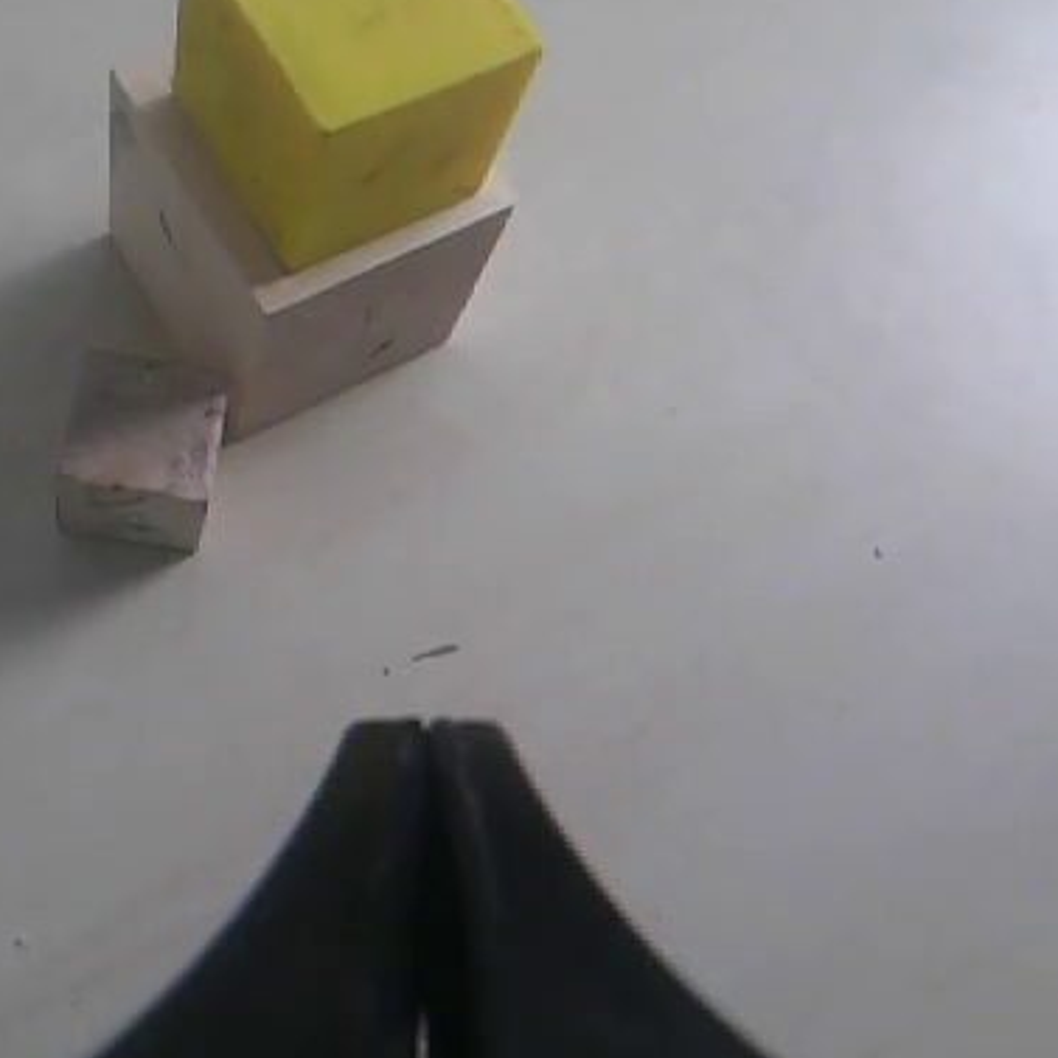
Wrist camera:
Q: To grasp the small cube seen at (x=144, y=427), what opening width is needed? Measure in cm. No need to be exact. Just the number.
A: 4
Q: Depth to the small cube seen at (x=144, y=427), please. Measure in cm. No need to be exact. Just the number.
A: 36
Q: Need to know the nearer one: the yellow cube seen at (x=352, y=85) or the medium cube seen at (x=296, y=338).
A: yellow cube
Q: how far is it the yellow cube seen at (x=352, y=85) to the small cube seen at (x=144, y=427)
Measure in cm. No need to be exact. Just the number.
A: 11
